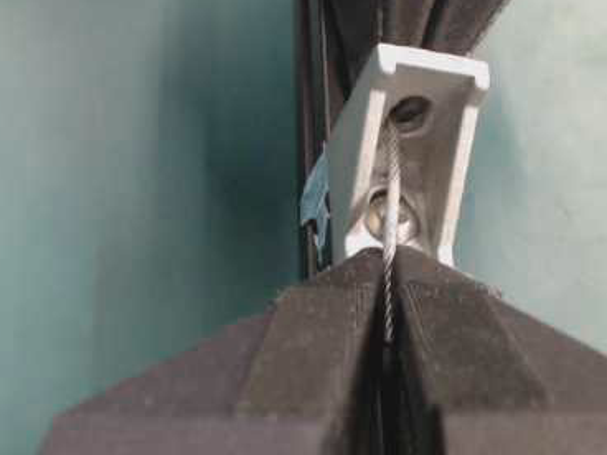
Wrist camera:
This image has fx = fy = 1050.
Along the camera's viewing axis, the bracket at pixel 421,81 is 16.5cm out.
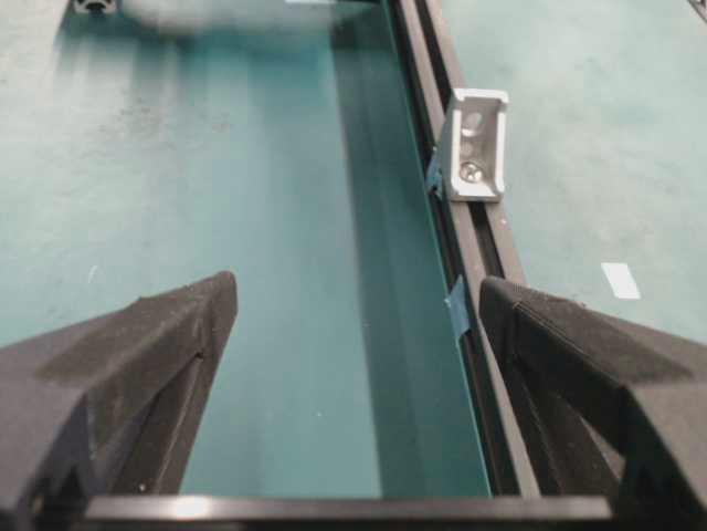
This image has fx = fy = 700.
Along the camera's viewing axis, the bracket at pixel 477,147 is 25.4cm out.
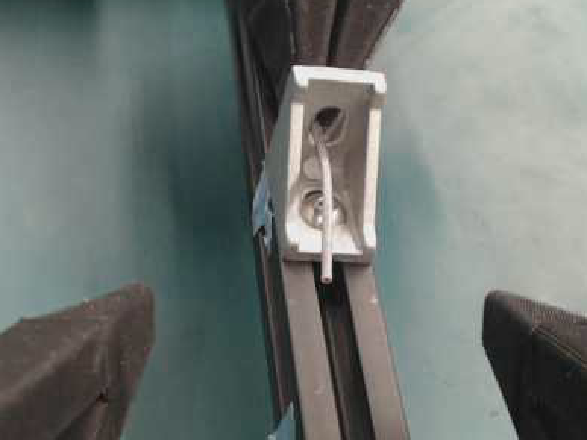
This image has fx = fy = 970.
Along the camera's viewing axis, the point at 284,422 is 17.8cm out.
